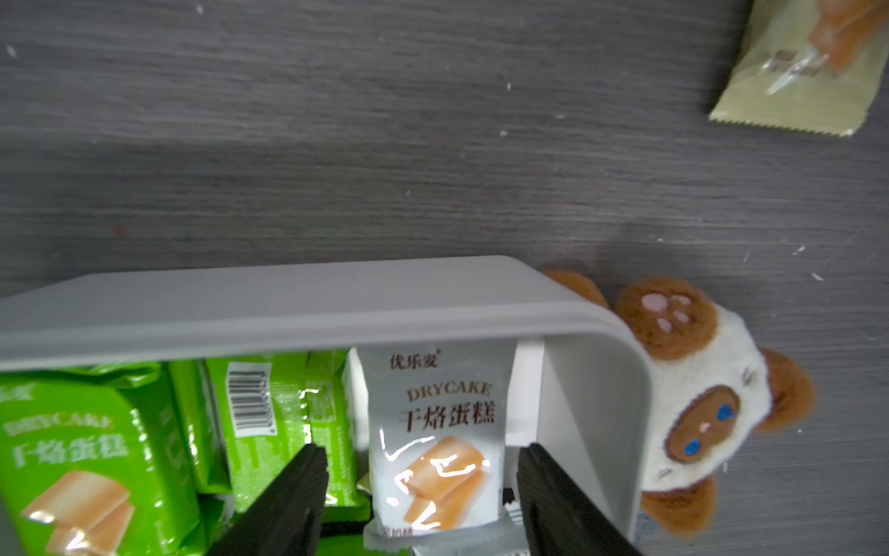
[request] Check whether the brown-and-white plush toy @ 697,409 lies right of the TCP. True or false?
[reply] true
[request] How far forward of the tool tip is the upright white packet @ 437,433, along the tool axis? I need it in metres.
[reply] About 0.006 m.
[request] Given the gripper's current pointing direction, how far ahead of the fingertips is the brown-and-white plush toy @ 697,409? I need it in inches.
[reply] Approx. 0.6 in.
